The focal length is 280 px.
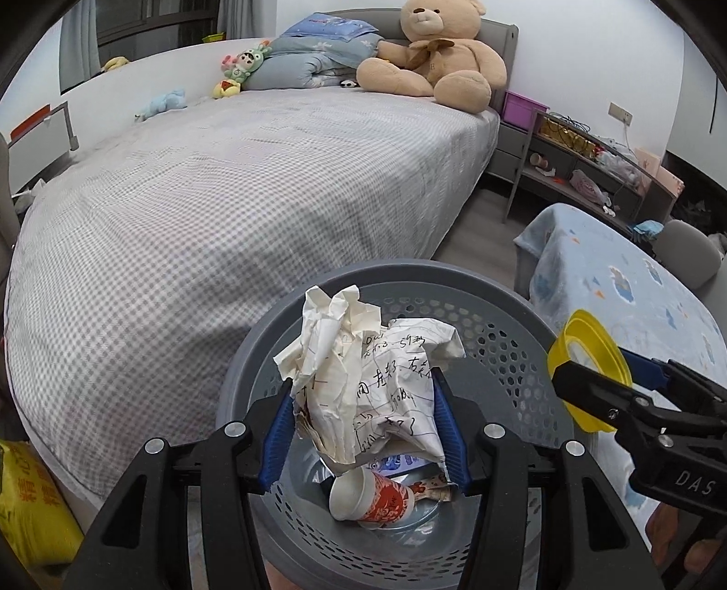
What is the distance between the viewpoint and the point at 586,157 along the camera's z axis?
1.120 metres

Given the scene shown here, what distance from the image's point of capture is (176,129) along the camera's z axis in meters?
0.503

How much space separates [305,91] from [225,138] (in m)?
0.811

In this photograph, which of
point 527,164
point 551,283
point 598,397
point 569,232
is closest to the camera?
point 598,397

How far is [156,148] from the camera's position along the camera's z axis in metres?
0.386

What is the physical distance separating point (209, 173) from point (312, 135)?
0.173m

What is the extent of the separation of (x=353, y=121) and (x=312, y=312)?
19.28 inches

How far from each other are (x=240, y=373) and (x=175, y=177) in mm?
263

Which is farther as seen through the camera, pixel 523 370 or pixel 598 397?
pixel 523 370

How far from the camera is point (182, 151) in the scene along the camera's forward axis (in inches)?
13.42

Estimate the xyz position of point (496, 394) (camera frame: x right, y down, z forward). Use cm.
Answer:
(13.7, 10.1, 25.6)

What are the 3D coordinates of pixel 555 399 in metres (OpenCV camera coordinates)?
(0.158, 0.084, 0.182)

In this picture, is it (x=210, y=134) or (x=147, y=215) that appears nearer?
(x=147, y=215)

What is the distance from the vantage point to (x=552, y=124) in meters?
1.142

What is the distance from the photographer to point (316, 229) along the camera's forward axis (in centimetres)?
26.4

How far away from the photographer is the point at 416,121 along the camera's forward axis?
1.706ft

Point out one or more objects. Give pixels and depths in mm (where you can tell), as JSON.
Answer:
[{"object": "lid", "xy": [590, 361], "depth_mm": 135}, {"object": "yellow bag", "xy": [28, 503]}, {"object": "open grey perforated trash basket", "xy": [512, 319], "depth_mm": 225}, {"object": "red-and-white paper cup", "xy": [371, 496], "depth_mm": 238}, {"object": "grey-checked bed", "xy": [226, 195], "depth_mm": 229}, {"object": "teddy bear", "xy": [433, 53]}]

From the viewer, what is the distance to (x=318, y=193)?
0.873ft
